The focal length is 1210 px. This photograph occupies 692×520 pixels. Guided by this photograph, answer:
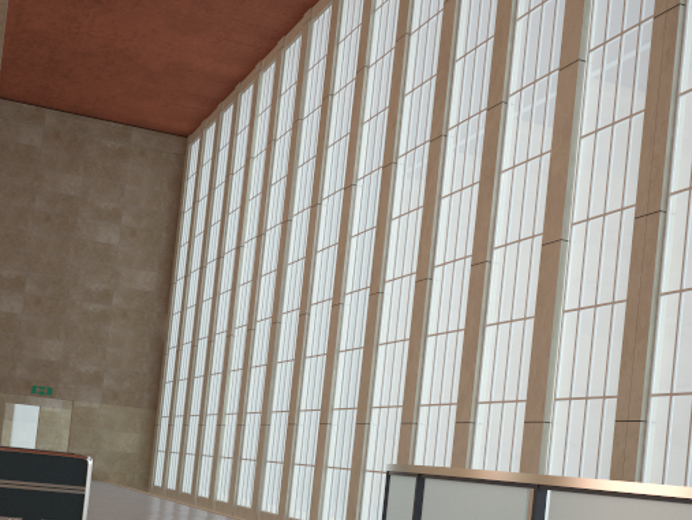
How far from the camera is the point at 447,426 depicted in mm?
27041

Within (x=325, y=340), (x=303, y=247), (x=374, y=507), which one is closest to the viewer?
(x=374, y=507)

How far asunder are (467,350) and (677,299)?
774cm

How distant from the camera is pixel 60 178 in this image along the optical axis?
60.5m

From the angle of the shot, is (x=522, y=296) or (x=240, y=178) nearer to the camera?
(x=522, y=296)

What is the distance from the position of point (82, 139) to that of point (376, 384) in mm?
33243

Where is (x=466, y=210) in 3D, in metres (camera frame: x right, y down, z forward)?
(2.76, -1.12, 28.04)

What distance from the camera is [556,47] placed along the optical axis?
25028mm

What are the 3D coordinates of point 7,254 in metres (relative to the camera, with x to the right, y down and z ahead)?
(-15.75, -0.10, 59.19)

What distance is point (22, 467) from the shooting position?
12238mm

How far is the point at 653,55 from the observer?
69.0ft

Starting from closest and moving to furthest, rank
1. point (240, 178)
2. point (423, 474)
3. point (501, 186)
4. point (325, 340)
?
point (423, 474)
point (501, 186)
point (325, 340)
point (240, 178)

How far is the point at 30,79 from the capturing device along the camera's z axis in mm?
56359

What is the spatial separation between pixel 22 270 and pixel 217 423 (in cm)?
1643

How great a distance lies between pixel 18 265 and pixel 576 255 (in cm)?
4154

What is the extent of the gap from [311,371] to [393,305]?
6.73 metres

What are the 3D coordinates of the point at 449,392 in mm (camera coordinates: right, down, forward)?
(2337, 2978, 27222)

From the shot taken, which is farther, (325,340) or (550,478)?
(325,340)

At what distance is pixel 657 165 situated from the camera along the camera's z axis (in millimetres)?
20249

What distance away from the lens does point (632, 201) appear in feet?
69.2

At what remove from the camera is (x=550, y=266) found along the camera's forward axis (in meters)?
23.3

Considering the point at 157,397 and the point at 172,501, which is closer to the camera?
the point at 172,501

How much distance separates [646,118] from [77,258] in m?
43.3
